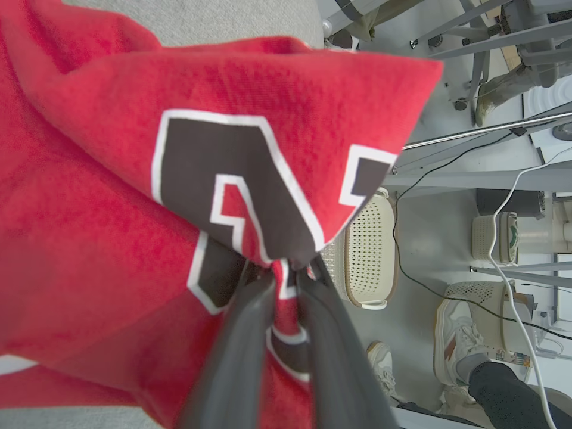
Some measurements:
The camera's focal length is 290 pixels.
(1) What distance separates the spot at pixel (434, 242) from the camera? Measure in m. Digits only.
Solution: 1.51
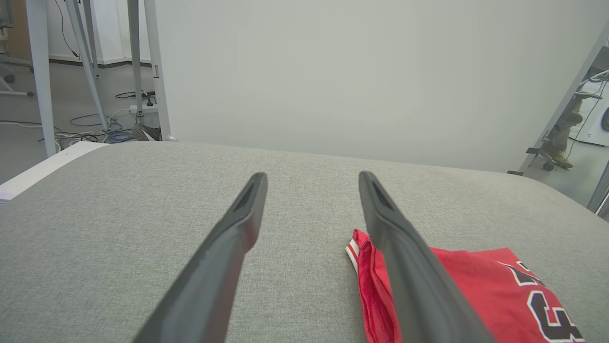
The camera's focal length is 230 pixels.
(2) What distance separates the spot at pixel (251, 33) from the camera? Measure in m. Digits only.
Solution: 0.59
